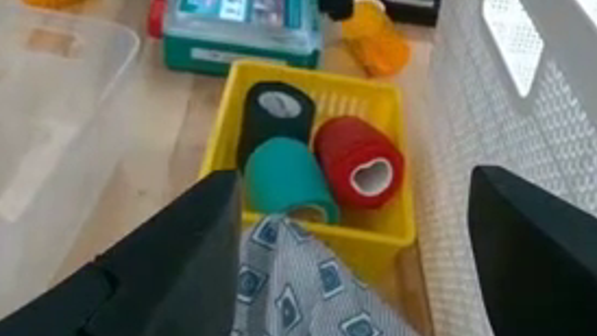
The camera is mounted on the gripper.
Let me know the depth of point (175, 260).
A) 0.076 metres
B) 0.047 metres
A

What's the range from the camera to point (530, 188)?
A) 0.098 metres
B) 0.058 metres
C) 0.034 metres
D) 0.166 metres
A

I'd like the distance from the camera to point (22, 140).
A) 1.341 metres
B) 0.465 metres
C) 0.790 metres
B

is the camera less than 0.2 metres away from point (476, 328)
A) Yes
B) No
B

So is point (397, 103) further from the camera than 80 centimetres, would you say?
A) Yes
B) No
B

